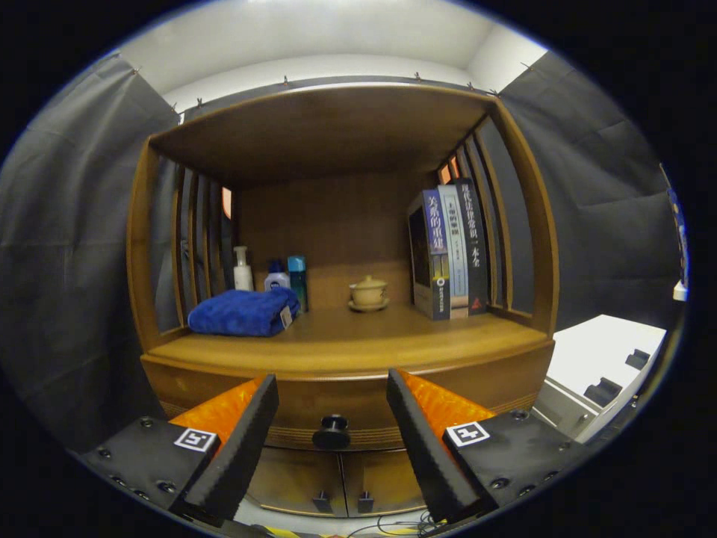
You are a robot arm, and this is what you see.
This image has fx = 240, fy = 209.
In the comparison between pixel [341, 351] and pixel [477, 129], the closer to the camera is pixel [341, 351].
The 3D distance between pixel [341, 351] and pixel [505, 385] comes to 21.4 cm.
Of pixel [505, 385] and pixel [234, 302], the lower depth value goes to pixel [505, 385].
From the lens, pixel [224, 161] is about 41.2 cm away.
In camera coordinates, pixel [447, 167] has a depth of 53.0 cm.
